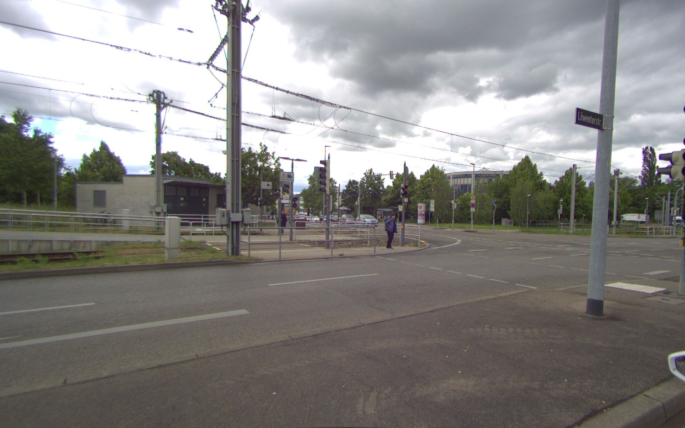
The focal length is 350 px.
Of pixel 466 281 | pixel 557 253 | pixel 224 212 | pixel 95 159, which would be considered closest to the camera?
pixel 466 281

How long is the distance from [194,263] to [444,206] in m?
58.8

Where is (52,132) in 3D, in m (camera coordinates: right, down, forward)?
(-21.66, -5.95, 26.00)

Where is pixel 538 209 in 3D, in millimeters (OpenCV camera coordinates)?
(31405, -1084, 57191)

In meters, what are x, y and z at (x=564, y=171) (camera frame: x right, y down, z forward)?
(42.00, -8.37, 67.30)

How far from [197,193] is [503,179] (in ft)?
179

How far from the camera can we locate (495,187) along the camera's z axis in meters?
65.5

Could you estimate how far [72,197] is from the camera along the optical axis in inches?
1288

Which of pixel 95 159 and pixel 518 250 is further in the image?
pixel 95 159

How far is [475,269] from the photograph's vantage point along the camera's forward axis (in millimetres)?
9648

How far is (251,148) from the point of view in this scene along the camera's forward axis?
104 ft

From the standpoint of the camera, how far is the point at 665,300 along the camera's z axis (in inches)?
249

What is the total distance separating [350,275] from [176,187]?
24.3 meters

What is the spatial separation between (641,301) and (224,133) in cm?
1087

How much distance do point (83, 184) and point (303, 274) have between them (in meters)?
29.0

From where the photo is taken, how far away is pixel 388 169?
41.9 meters

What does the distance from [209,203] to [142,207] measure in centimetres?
603

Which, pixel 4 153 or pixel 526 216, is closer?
pixel 4 153

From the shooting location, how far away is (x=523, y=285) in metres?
7.63

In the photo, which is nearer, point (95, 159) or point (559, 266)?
point (559, 266)

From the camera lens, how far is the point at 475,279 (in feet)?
26.7

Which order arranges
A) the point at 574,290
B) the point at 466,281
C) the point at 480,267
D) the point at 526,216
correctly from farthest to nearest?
the point at 526,216 > the point at 480,267 > the point at 466,281 > the point at 574,290

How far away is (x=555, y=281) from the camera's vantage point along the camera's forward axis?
8.04 meters
